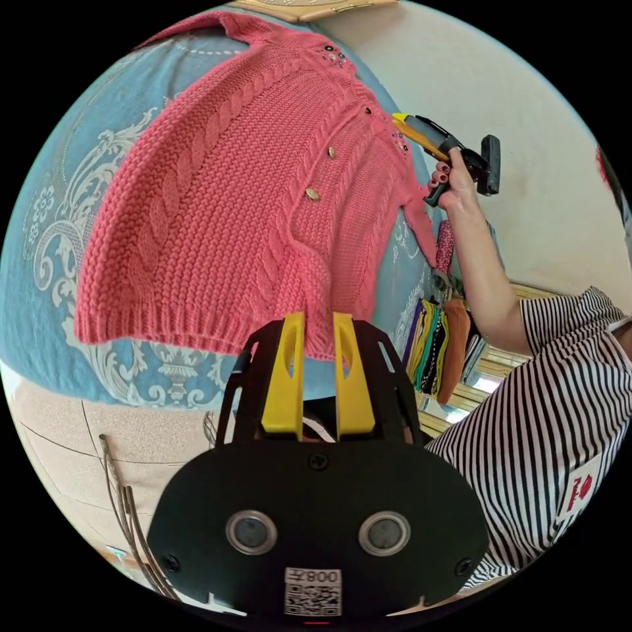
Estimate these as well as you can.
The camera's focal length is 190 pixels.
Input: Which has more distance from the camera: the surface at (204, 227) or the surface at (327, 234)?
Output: the surface at (327, 234)
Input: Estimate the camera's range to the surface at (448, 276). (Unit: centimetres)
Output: approximately 72cm
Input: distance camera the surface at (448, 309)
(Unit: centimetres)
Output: approximately 59cm
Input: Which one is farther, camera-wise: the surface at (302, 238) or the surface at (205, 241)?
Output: the surface at (302, 238)
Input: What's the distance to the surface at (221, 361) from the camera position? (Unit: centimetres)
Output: approximately 19cm
